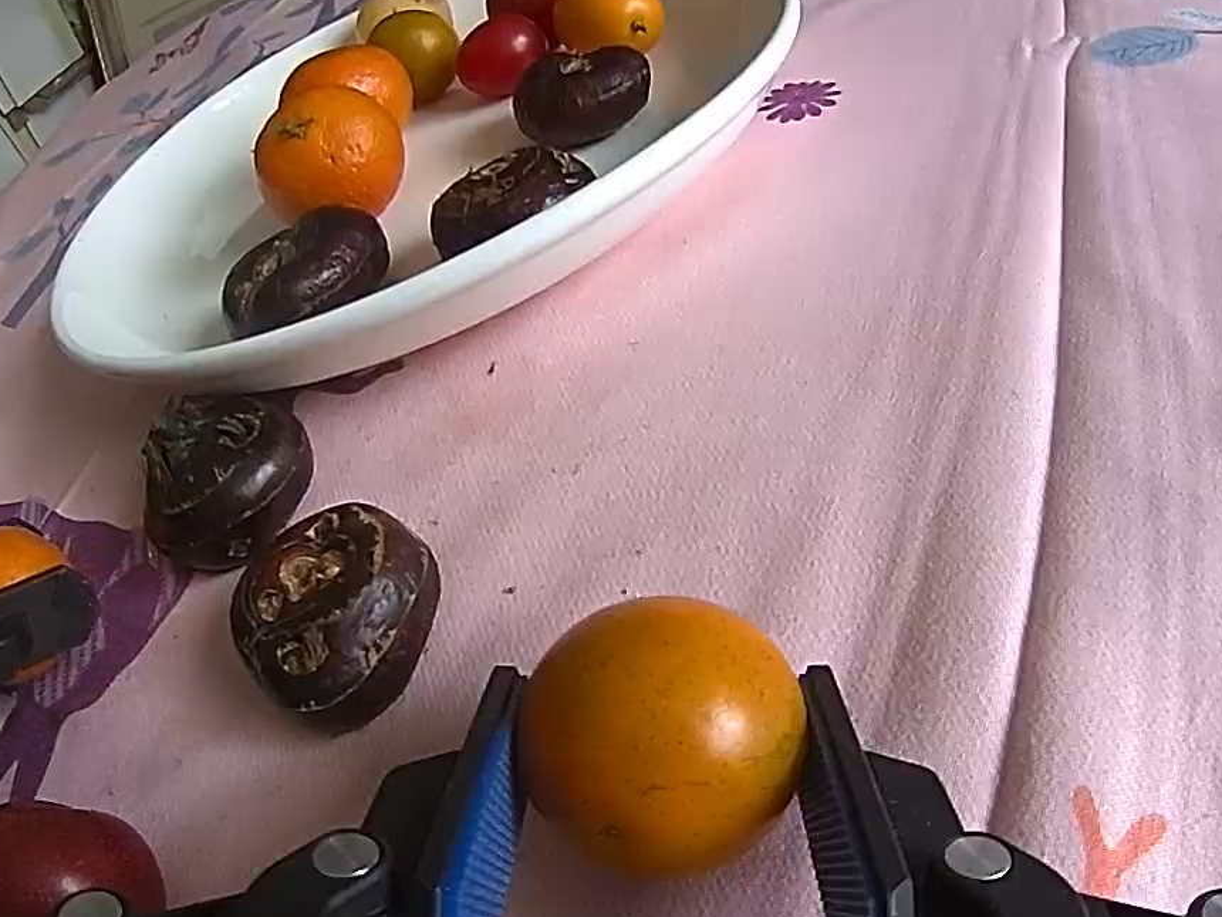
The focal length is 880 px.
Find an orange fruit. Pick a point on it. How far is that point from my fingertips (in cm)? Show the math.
Where the fingertips would meet: at (673, 714), depth ≈ 12.9 cm
Orange fruit: at (662, 724), depth ≈ 9.8 cm
Forward = object depth − fingertip depth = 9.8 − 12.9 = -3.1 cm
Right of the fingertips ≈ -0.1 cm
Down from the fingertips ≈ -0.8 cm
Straight-line distance = √(forward² + right² + down²) = √((-3.1)² + (-0.1)² + (-0.8)²) = 3.2 cm
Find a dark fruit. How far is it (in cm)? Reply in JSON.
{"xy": [340, 603], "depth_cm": 14.1}
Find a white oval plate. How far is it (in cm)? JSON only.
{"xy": [134, 295], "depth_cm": 24.7}
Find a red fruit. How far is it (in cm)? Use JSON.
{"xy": [39, 853], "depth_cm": 10.7}
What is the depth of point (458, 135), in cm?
27.6
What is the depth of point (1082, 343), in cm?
16.0
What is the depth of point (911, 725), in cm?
12.3
